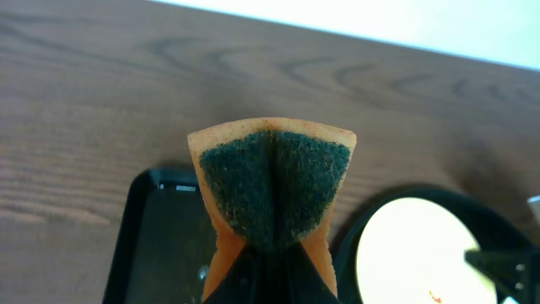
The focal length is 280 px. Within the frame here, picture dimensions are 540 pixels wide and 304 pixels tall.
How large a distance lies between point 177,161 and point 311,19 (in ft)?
1.085

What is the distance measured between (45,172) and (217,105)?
0.210 m

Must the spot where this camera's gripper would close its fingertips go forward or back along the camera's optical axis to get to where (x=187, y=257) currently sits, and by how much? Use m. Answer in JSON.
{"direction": "forward", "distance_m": 0.196}

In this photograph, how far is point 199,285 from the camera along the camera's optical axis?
0.284 meters

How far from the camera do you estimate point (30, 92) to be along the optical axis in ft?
1.073

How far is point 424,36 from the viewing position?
51.6cm

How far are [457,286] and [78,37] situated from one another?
60.1 centimetres

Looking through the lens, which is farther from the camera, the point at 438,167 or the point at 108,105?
the point at 438,167

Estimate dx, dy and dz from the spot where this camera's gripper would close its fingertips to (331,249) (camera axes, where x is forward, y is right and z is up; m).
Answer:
(0.239, 0.072, -0.084)

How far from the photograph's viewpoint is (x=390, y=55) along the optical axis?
0.507 metres

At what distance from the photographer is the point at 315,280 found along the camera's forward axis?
63 millimetres

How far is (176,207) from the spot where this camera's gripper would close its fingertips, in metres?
0.242

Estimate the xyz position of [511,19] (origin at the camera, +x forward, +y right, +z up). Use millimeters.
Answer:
(493, 434, 241)

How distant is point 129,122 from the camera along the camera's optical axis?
0.341 metres

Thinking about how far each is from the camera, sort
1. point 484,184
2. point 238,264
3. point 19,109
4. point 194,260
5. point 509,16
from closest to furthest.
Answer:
1. point 238,264
2. point 194,260
3. point 19,109
4. point 484,184
5. point 509,16

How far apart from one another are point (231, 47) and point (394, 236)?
1.172ft

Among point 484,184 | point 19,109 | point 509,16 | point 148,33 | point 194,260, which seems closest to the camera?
point 194,260

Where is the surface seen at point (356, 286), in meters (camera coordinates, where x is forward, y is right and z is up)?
(0.316, 0.097, -0.155)

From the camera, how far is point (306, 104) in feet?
1.366

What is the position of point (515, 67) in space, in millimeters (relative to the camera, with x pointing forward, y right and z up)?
(592, 529, 186)

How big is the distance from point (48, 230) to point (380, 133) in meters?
0.437

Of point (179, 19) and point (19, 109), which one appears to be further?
point (179, 19)

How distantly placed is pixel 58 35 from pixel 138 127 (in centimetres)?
17.7

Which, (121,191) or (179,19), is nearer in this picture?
(121,191)

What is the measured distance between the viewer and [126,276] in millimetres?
268

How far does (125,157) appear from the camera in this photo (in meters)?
0.322

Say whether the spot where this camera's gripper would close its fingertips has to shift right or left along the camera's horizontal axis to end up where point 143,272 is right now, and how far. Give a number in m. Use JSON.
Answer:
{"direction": "left", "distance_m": 0.130}
